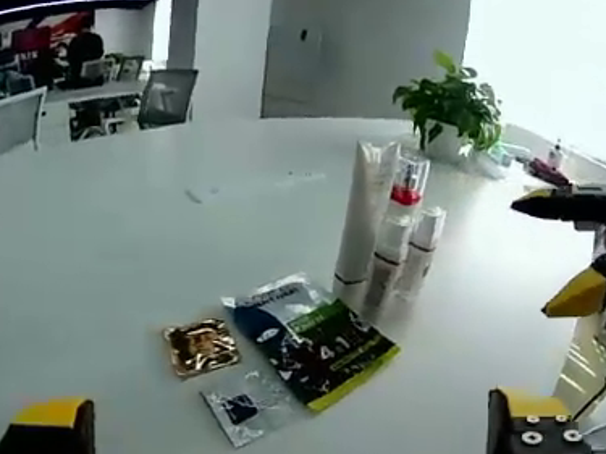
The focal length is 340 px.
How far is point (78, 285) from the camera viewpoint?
13.18 inches

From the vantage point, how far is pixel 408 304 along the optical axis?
1.274 feet

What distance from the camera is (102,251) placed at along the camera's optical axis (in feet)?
1.318

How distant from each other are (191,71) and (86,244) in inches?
75.77

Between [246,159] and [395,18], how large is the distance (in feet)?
8.268

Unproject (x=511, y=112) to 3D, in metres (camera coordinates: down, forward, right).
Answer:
(-0.863, 2.092, 1.554)

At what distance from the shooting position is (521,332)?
359 mm

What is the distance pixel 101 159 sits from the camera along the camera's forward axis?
2.362 ft

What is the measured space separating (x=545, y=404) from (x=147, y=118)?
2476mm

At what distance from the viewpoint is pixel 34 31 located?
2.942m

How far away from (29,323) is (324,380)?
12.24 inches

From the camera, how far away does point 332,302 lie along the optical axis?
1.218 ft

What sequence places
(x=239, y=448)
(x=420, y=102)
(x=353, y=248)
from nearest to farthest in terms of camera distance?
(x=239, y=448) → (x=353, y=248) → (x=420, y=102)

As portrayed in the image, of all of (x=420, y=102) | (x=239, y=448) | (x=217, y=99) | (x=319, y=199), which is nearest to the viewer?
(x=239, y=448)

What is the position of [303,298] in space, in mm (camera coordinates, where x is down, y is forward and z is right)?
(79, 374, 0)

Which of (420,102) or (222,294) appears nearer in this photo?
(222,294)

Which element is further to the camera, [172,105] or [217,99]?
[217,99]

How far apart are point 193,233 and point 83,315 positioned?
0.208 meters

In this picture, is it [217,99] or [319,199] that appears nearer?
[319,199]

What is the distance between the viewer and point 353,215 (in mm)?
332

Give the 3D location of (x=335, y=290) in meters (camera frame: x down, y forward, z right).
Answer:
(0.070, 0.376, 0.036)

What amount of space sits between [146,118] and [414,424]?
7.873 ft

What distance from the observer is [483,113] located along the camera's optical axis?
38.37 inches
